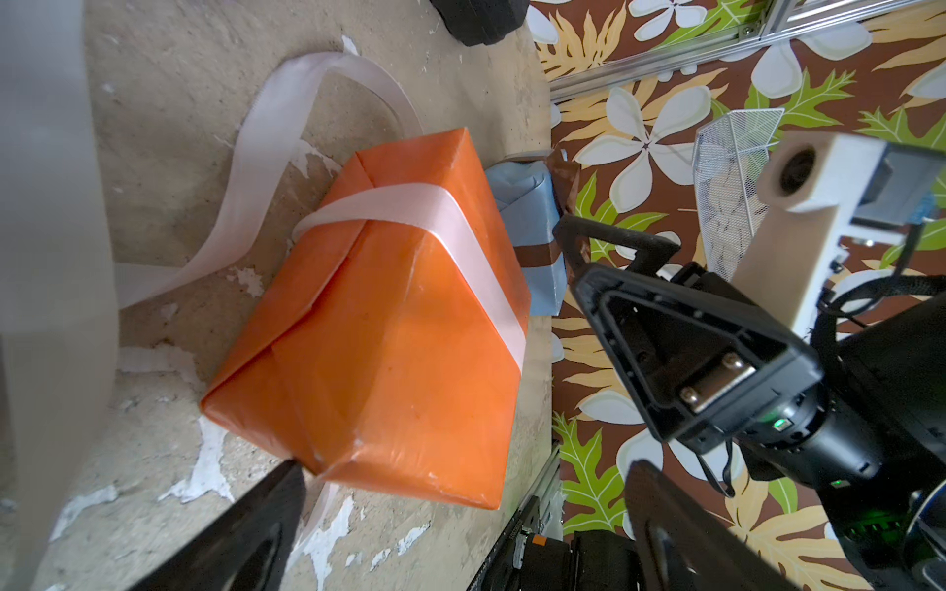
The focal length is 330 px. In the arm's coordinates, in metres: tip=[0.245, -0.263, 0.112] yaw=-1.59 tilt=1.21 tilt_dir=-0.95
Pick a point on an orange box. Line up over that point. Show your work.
Orange box: at (366, 380)
Going straight down, the gripper lands at: (408, 467)
Error right in the image ≈ -0.016 m
Error up in the image ≈ 0.027 m
Image right, in the arm's axes = (cos(yaw), sin(yaw)) = (cos(-1.59), sin(-1.59)) = (-0.019, -1.000)
Image up, in the arm's axes = (-sin(yaw), cos(yaw)) = (1.000, -0.019)
Move = error right × image right + error up × image up = -0.016 × (-0.019, -1.000) + 0.027 × (1.000, -0.019) = (0.027, 0.015) m
Target = tip + move = (0.245, -0.263) + (0.027, 0.015) = (0.272, -0.248) m
Length of the move = √(0.027² + 0.015²) = 0.031 m
Lined up to begin with (within 0.02 m)? 0.031 ≥ 0.02, so no
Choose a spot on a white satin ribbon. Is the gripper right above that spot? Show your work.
White satin ribbon: at (422, 206)
Going straight down, the gripper lands at: (408, 467)
Error right in the image ≈ 0.010 m
Error up in the image ≈ 0.084 m
Image right, in the arm's axes = (cos(yaw), sin(yaw)) = (cos(-1.59), sin(-1.59)) = (-0.019, -1.000)
Image up, in the arm's axes = (-sin(yaw), cos(yaw)) = (1.000, -0.019)
Move = error right × image right + error up × image up = 0.010 × (-0.019, -1.000) + 0.084 × (1.000, -0.019) = (0.084, -0.012) m
Target = tip + move = (0.245, -0.263) + (0.084, -0.012) = (0.329, -0.275) m
Length of the move = √(0.084² + (-0.012)²) = 0.085 m
Lined up (within 0.02 m)? 0.085 ≥ 0.02, so no
